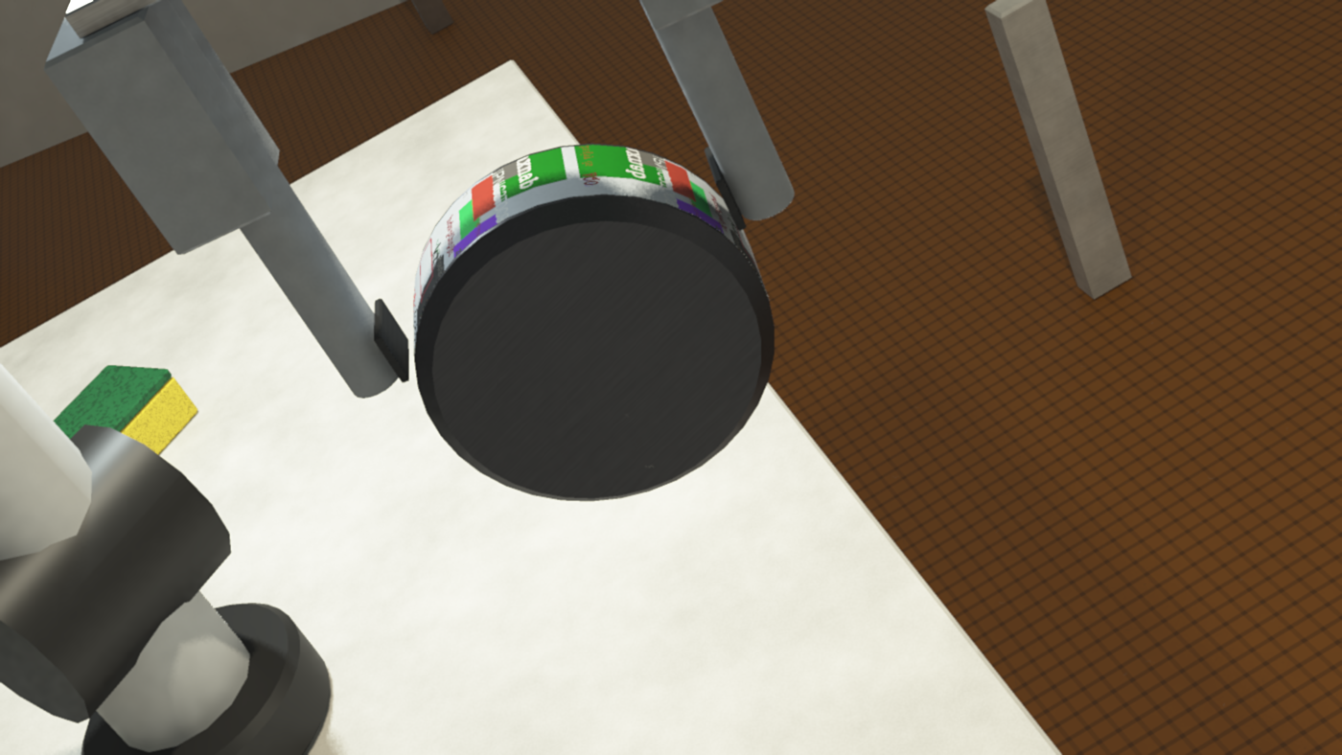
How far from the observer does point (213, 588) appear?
0.91 meters

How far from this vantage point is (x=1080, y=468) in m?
2.09

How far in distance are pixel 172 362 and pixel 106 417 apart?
109 mm

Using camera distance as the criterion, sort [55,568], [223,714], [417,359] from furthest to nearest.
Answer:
[223,714] > [55,568] > [417,359]

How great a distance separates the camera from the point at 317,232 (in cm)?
38.9

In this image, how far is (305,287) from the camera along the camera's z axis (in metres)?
0.39

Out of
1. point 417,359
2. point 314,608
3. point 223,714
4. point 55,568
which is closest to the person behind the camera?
point 417,359

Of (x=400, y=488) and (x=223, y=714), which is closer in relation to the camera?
(x=223, y=714)

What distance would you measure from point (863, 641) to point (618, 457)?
307 mm

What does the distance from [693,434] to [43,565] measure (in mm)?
393

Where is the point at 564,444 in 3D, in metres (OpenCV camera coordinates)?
(-0.026, 0.016, 0.407)

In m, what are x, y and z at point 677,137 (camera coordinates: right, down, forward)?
(0.012, -0.447, 3.169)

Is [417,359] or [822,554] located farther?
[822,554]

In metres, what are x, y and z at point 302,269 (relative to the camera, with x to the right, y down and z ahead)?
(-0.083, -0.024, 0.382)

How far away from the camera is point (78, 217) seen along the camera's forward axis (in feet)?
13.43

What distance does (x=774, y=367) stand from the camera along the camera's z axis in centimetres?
250.3

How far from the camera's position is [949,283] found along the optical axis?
2.49 metres

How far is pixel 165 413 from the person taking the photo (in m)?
1.04

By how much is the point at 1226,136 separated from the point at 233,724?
206.3cm

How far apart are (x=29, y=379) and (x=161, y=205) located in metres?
0.91

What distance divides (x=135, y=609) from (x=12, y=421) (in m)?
0.09

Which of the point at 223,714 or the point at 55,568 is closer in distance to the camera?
the point at 55,568

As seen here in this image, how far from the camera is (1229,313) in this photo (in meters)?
2.19
